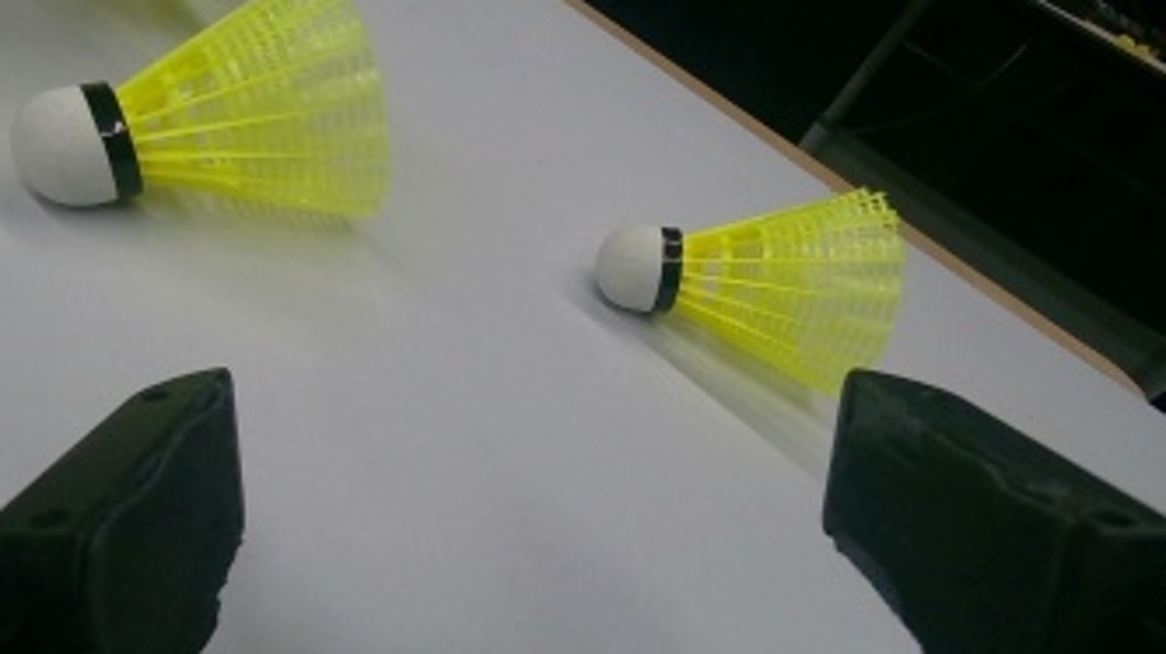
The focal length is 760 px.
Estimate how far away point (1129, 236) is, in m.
1.385
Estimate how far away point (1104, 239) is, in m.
1.409
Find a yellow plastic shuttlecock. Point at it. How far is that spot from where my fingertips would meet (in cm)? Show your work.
Where the fingertips would meet: pixel (531, 404), depth ≈ 11.2 cm
Yellow plastic shuttlecock: pixel (246, 120), depth ≈ 18.0 cm
Ahead = object depth - fingertip depth = 18.0 - 11.2 = 6.8 cm
Right of the fingertips ≈ -6.2 cm
Down from the fingertips ≈ -6.3 cm
Distance = √(ahead² + right² + down²) = √(6.8² + (-6.2)² + (-6.3)²) = 11.2 cm
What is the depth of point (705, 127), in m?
0.392
